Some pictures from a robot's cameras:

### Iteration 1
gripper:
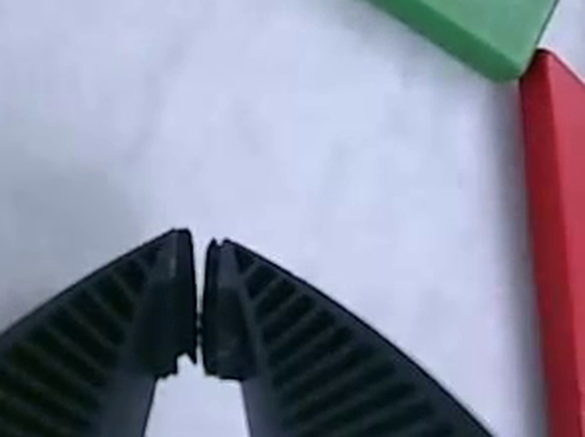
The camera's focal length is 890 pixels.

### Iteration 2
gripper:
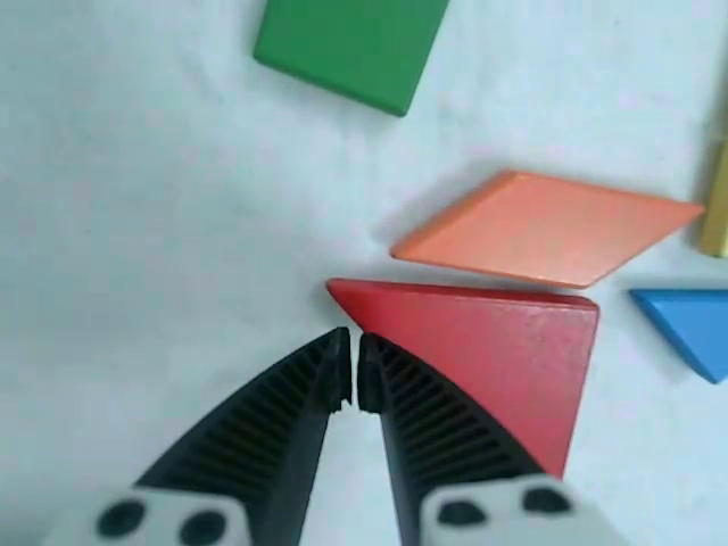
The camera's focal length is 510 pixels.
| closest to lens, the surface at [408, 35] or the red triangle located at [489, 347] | the surface at [408, 35] |

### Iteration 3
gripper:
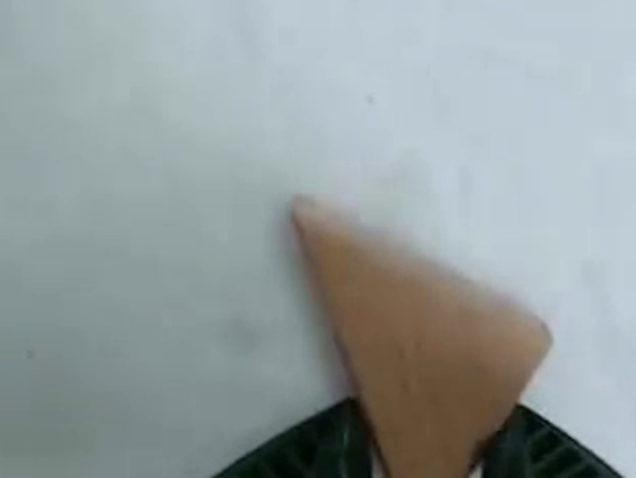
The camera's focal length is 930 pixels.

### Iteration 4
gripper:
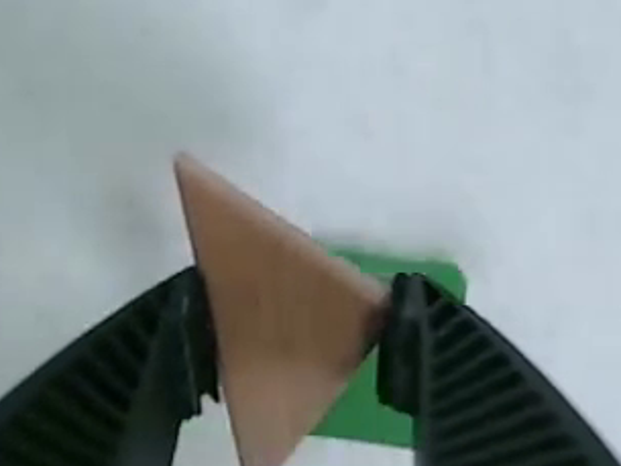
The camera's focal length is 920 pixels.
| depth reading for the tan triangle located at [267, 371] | 0.125 metres |
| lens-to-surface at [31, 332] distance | 0.172 metres |
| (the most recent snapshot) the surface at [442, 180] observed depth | 0.158 metres |
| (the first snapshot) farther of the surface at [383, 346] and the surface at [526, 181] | the surface at [526, 181] |
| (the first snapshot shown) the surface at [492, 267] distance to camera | 0.155 metres |
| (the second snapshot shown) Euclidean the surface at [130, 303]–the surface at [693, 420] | 0.163 metres |
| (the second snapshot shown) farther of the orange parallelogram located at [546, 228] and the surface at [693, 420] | the surface at [693, 420] |
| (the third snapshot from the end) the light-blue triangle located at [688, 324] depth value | 0.140 metres |
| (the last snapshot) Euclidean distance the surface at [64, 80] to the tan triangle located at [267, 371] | 0.063 metres |
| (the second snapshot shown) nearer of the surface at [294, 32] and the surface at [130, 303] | the surface at [294, 32] |
